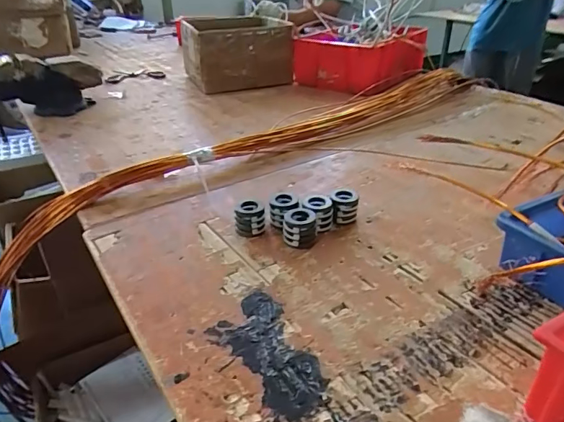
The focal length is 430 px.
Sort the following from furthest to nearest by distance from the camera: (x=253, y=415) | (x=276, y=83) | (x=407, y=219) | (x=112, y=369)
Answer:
(x=276, y=83) > (x=112, y=369) > (x=407, y=219) > (x=253, y=415)

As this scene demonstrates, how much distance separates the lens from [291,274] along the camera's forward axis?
23.18 inches

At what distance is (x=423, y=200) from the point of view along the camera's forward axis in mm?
773

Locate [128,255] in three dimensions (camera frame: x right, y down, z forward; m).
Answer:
(-0.228, 0.066, 0.642)

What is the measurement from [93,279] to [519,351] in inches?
34.17

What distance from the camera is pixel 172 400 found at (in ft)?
1.40

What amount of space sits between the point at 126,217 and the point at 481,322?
21.88 inches

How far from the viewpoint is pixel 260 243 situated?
65.0 centimetres

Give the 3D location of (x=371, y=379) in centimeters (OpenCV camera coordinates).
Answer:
(9.0, 17.2, 44.0)

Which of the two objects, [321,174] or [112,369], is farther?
[112,369]

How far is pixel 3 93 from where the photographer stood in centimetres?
119.8

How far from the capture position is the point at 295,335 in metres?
0.49

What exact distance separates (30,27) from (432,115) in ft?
5.60

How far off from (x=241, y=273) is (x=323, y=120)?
0.57m

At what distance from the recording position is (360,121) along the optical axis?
1.10 m

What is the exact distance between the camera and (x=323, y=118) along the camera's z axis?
3.499 ft

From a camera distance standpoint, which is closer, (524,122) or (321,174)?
(321,174)

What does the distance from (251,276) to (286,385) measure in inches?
7.14

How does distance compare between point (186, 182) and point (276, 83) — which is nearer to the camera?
point (186, 182)

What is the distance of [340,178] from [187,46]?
924mm

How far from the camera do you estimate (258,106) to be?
1263 mm

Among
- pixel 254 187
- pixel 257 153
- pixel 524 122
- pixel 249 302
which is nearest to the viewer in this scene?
pixel 249 302

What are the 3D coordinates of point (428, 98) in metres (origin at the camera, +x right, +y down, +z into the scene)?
(0.417, -0.322, 1.238)
